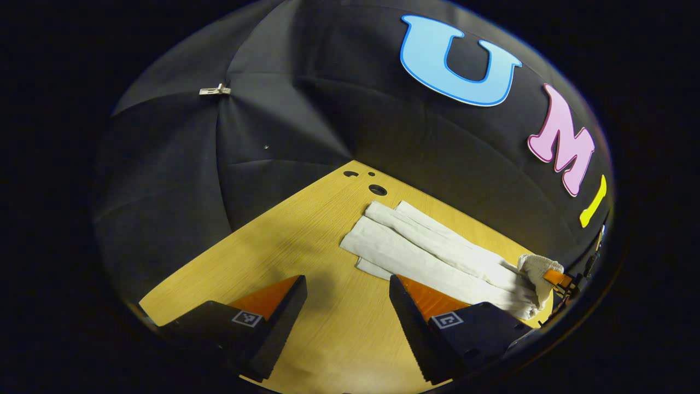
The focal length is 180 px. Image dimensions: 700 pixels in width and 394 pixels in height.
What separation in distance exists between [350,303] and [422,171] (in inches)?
17.90

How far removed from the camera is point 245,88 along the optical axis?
0.35 meters

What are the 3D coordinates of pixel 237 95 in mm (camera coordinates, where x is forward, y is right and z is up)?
(348, -339, 360)

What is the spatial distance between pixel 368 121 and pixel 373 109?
48 millimetres

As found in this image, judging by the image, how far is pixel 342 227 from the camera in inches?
13.06

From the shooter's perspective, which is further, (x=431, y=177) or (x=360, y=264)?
(x=431, y=177)

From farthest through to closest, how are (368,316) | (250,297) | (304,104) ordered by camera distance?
(304,104)
(368,316)
(250,297)

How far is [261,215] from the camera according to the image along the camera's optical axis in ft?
0.99

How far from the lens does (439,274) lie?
0.28m

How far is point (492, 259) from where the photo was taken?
33.3cm

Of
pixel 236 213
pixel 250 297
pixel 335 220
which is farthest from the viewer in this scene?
pixel 236 213

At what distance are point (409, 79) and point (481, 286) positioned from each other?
22.57 inches

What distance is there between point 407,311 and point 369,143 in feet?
1.69

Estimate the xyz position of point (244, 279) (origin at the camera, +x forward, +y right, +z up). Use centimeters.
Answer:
(19.3, -15.0, -12.7)

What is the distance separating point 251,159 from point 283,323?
0.56 metres

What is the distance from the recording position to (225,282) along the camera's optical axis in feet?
0.58

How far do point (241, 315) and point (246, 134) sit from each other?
555 mm

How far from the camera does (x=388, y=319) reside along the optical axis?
0.19 meters

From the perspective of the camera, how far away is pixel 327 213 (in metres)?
0.35

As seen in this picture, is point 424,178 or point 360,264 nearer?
point 360,264

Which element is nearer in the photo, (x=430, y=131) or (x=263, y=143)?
(x=430, y=131)

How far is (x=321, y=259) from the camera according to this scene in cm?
26.3

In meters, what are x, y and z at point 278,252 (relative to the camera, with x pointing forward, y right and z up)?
(0.250, -0.114, -0.092)
